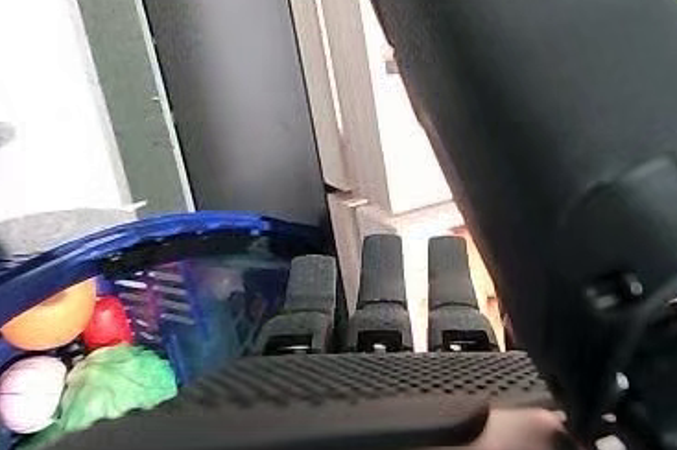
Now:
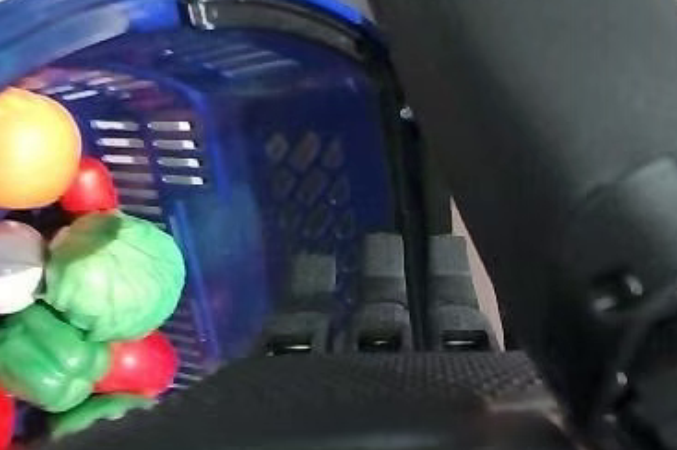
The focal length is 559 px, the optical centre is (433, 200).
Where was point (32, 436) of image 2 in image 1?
out of view
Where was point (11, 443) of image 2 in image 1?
out of view
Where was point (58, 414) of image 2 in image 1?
out of view
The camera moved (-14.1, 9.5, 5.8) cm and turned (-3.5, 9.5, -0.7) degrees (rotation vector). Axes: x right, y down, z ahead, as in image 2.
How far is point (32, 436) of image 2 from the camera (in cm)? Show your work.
Same point in image 1: out of view, so can't triangulate
Depth by eye ~ 39.6 cm
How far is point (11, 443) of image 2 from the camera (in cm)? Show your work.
Same point in image 1: out of view, so can't triangulate
Depth by eye ~ 38.8 cm
